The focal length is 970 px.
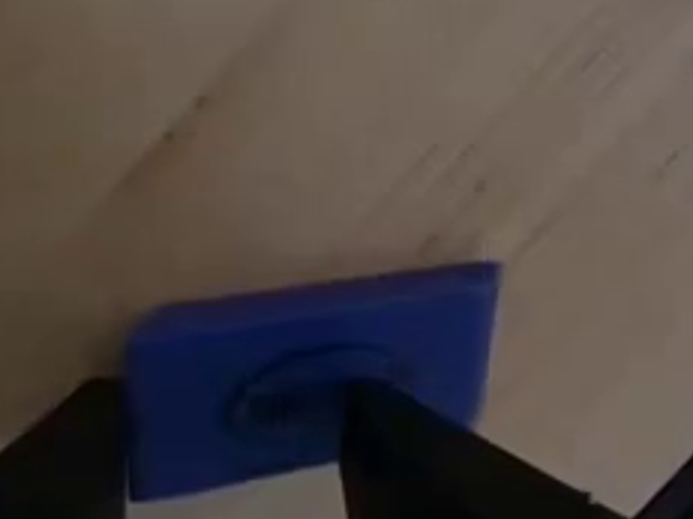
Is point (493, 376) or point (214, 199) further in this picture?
point (493, 376)

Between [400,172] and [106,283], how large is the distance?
0.114 ft

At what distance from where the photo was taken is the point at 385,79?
104mm

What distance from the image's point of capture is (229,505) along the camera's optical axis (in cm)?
11.6

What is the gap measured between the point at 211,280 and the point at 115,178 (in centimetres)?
1.6

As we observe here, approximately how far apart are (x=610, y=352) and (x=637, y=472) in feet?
0.079

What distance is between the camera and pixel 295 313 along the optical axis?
102mm

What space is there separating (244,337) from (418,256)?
26 millimetres

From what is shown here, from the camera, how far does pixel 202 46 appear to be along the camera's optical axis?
9.2 centimetres

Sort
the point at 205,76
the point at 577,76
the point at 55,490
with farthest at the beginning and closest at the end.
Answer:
1. the point at 577,76
2. the point at 205,76
3. the point at 55,490

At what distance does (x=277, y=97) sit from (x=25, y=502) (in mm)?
48

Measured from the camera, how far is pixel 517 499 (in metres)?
0.079

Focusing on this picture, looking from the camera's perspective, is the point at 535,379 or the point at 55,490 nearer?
the point at 55,490

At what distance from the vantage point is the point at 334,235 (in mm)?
108

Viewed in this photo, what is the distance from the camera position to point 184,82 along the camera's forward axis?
0.304 ft

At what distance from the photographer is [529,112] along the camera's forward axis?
116 mm

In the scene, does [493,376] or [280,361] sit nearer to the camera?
[280,361]

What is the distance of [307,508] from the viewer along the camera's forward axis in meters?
0.122

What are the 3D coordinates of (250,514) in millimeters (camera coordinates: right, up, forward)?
(-12, -31, 118)

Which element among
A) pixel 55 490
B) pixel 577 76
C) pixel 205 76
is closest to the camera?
pixel 55 490

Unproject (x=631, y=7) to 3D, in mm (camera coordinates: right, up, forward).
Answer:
(31, 28, 117)

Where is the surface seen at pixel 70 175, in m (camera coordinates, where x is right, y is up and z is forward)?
(-0.027, 0.008, 0.090)
